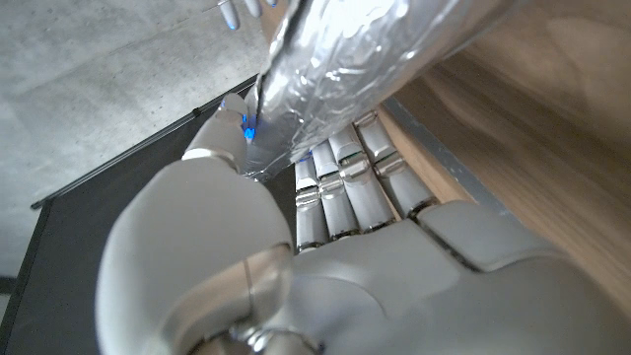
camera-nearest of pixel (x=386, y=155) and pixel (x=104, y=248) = pixel (x=386, y=155)
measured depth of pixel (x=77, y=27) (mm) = 560
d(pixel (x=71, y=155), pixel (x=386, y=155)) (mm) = 1094
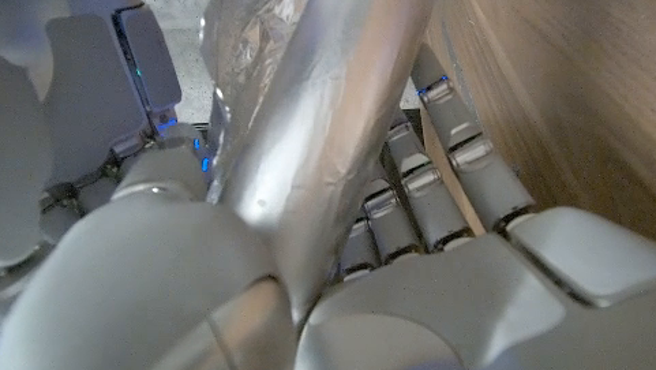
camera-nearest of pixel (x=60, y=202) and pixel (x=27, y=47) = pixel (x=27, y=47)
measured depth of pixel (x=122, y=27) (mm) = 138
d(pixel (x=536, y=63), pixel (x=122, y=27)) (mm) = 249
